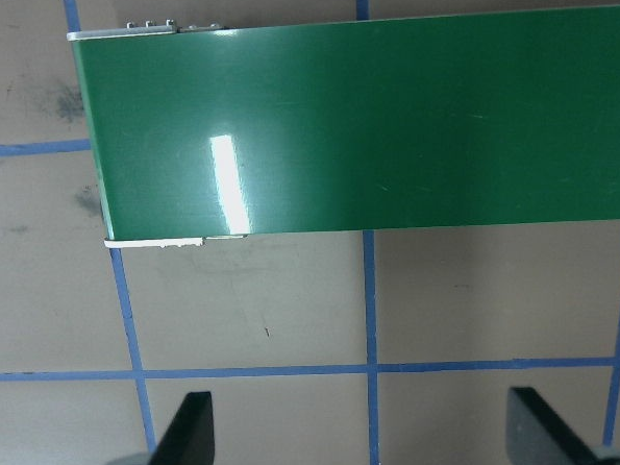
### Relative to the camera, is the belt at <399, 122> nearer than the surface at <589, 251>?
yes

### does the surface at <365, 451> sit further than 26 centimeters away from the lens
yes

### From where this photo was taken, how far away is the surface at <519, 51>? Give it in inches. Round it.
13 inches

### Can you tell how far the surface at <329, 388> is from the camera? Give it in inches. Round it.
20 inches

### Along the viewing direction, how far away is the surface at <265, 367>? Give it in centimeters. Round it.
49 centimeters

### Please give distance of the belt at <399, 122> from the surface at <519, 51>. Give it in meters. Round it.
0.10 meters

